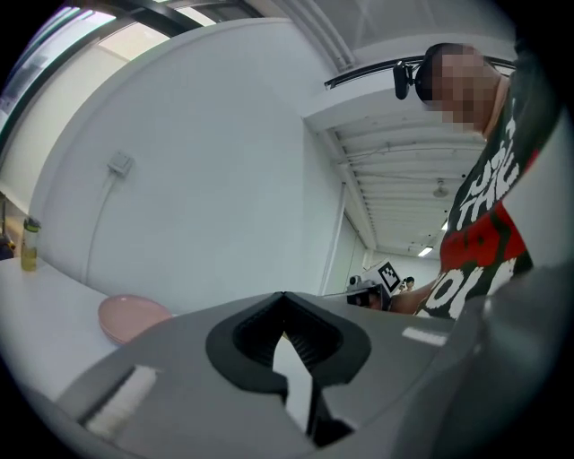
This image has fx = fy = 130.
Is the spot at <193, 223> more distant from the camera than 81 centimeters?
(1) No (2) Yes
1
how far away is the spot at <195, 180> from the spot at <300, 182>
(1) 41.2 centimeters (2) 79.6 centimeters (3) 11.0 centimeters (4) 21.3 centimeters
2
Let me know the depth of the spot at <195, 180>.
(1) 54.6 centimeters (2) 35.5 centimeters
1
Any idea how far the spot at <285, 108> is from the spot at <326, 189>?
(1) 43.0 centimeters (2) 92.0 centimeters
2
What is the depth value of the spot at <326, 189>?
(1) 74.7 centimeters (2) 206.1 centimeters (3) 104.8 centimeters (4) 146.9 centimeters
4
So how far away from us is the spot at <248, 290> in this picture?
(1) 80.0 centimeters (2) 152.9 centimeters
1
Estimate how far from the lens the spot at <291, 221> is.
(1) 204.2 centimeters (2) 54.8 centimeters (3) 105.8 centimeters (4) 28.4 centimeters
3
